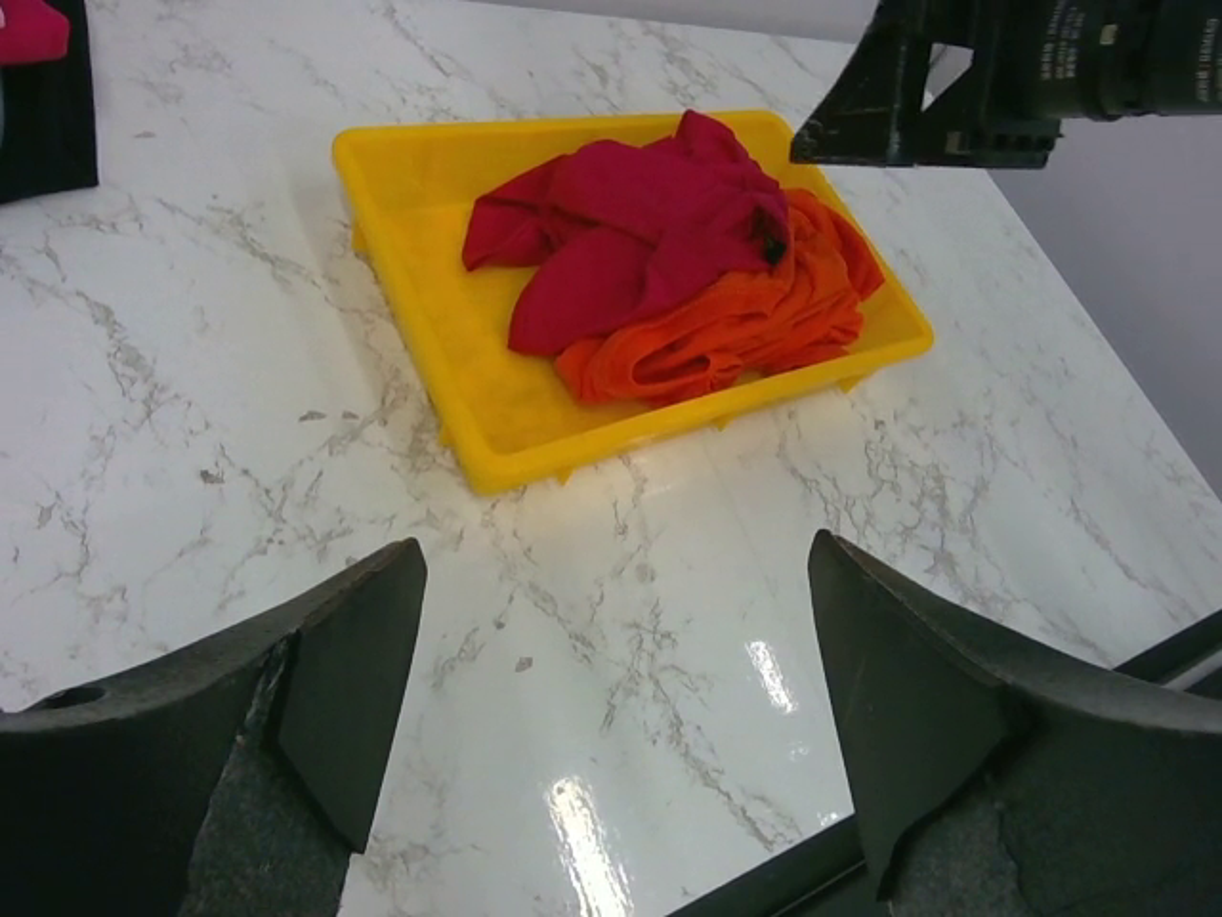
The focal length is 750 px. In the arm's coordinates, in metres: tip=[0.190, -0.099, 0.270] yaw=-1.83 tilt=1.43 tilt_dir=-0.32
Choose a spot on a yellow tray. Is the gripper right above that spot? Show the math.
Yellow tray: at (516, 428)
Going straight down, the gripper lands at: (440, 762)
Gap right in the image ≈ 0.024 m
Gap up in the image ≈ 0.195 m
Image right, in the arm's axes = (cos(yaw), sin(yaw)) = (cos(-1.83), sin(-1.83)) = (-0.256, -0.967)
Image up, in the arm's axes = (-sin(yaw), cos(yaw)) = (0.967, -0.256)
Move = gap right × image right + gap up × image up = 0.024 × (-0.256, -0.967) + 0.195 × (0.967, -0.256) = (0.182, -0.073) m
Goal = tip + move = (0.190, -0.099) + (0.182, -0.073) = (0.372, -0.172) m
Distance to move = √(0.182² + (-0.073)²) = 0.196 m
Lined up (within 0.02 m)? 0.196 ≥ 0.02, so no
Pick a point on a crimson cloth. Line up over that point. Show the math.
Crimson cloth: at (631, 230)
Going straight down, the gripper lands at: (440, 762)
Gap right in the image ≈ 0.076 m
Gap up in the image ≈ 0.316 m
Image right, in the arm's axes = (cos(yaw), sin(yaw)) = (cos(-1.83), sin(-1.83)) = (-0.256, -0.967)
Image up, in the arm's axes = (-sin(yaw), cos(yaw)) = (0.967, -0.256)
Move = gap right × image right + gap up × image up = 0.076 × (-0.256, -0.967) + 0.316 × (0.967, -0.256) = (0.286, -0.154) m
Goal = tip + move = (0.190, -0.099) + (0.286, -0.154) = (0.476, -0.253) m
Distance to move = √(0.286² + (-0.154)²) = 0.325 m
Lined up before the move (within 0.02 m)? 0.325 ≥ 0.02, so no
